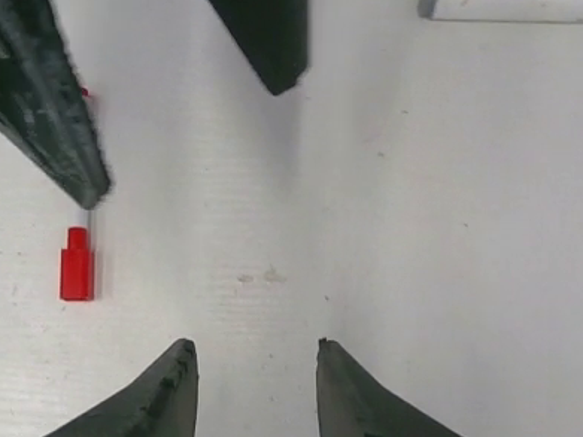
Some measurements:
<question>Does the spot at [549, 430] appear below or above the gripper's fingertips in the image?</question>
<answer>In the image, the spot at [549, 430] is below the gripper's fingertips.</answer>
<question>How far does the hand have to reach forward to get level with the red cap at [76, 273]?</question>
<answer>Approx. 9.3 cm.</answer>
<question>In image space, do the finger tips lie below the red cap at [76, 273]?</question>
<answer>Yes.</answer>
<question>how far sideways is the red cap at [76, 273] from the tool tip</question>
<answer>Best guess: 8.5 cm left.</answer>
